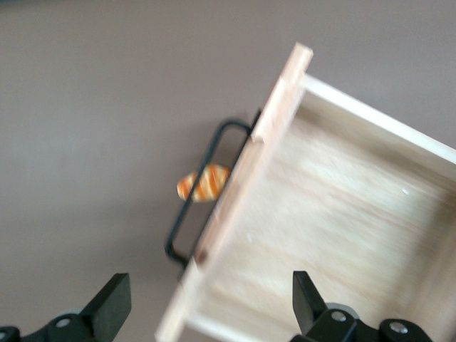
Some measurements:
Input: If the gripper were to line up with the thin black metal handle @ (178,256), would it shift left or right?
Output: Left.
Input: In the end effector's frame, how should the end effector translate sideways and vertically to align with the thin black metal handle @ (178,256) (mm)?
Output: 49mm to the left / 72mm down.
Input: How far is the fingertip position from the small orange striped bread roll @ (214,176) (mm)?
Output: 362mm.
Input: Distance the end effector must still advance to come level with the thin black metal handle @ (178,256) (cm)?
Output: 15.6cm.
